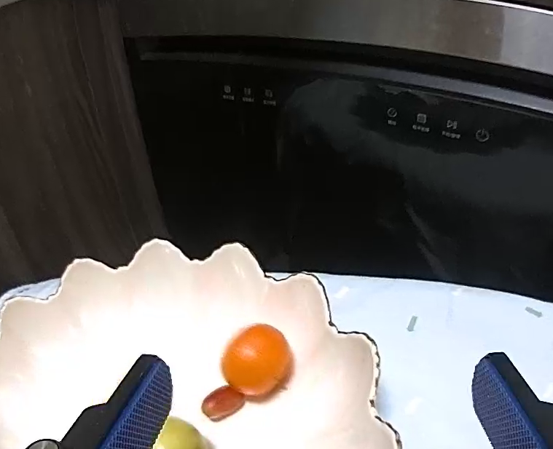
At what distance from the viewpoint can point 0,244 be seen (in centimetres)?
49.6

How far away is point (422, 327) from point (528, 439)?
0.25m

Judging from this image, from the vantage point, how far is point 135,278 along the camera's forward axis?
0.32m

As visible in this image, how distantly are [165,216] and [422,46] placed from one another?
18.87 inches

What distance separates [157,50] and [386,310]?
399 mm

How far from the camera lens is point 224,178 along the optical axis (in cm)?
55.9

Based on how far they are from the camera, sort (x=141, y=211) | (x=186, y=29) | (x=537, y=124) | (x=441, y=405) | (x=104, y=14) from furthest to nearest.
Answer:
(x=141, y=211), (x=104, y=14), (x=186, y=29), (x=537, y=124), (x=441, y=405)

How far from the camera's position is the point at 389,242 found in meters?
0.47

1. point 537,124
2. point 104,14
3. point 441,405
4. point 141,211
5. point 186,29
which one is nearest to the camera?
point 441,405

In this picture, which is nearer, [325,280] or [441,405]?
[441,405]

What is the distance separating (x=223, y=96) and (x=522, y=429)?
0.46 m

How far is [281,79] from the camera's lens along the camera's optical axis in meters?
0.43

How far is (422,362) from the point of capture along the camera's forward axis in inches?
11.55

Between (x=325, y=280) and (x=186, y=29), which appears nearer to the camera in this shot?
(x=325, y=280)

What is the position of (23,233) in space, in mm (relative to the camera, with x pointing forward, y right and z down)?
(524, -334, 10)

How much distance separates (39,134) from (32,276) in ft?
0.62

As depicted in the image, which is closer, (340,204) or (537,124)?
(537,124)

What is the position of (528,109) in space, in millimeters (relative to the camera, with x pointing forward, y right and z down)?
(305, 196, -93)

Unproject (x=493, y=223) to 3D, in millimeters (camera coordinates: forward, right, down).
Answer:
(381, 200, -1)

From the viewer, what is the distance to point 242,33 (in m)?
0.42

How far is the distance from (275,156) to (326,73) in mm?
123

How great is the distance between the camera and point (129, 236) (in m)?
0.69

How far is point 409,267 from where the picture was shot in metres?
0.47
